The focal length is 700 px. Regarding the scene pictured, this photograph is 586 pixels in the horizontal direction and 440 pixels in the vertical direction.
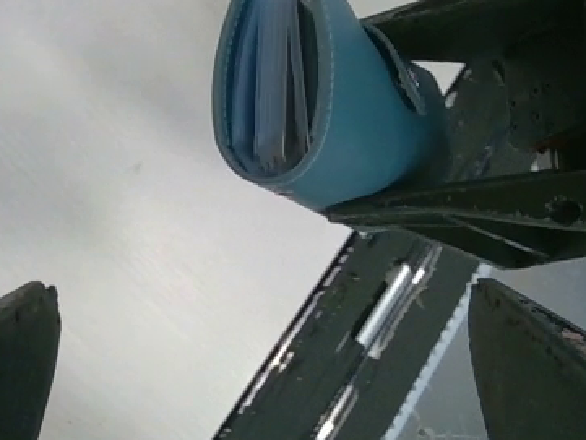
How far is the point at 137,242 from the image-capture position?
0.382 meters

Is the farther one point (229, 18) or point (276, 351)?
point (276, 351)

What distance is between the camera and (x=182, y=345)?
401mm

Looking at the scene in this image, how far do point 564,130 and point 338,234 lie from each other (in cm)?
23.4

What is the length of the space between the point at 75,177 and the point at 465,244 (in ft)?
0.666

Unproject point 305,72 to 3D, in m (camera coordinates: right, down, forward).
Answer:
(0.004, -0.044, 0.208)

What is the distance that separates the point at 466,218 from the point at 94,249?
0.208 metres

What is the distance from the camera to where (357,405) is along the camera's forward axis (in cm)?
48.2

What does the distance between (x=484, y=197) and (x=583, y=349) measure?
0.126 m

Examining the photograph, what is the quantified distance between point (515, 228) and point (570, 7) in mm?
78

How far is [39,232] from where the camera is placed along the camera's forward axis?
1.143 ft

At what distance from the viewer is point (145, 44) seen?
382mm

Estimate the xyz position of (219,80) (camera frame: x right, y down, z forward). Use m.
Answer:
(-0.022, -0.042, 0.207)

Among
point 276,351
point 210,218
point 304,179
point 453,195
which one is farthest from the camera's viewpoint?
point 276,351

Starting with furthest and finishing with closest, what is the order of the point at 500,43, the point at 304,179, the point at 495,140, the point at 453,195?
the point at 495,140
the point at 500,43
the point at 453,195
the point at 304,179

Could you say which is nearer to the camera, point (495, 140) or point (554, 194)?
point (554, 194)

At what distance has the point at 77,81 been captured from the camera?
35.9 cm

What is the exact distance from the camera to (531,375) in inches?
4.42

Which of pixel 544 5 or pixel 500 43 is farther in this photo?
pixel 500 43

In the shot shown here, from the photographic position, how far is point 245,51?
20.8 centimetres

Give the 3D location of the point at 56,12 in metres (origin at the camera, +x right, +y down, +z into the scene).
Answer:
(-0.121, -0.106, 0.351)

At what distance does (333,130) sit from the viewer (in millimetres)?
200

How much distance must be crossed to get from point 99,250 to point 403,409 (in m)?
0.259
